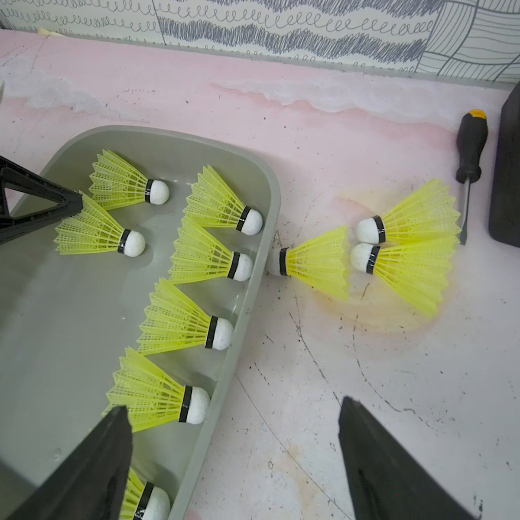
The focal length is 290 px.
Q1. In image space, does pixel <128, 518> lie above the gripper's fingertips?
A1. no

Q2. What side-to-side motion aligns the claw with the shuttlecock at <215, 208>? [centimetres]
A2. left: 1.9 centimetres

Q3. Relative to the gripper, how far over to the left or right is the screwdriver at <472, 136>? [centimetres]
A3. right: 25.5 centimetres

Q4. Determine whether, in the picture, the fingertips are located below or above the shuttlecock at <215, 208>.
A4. below

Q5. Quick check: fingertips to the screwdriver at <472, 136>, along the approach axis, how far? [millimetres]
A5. 273 millimetres

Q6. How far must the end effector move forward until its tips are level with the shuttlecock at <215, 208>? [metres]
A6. 0.215 metres

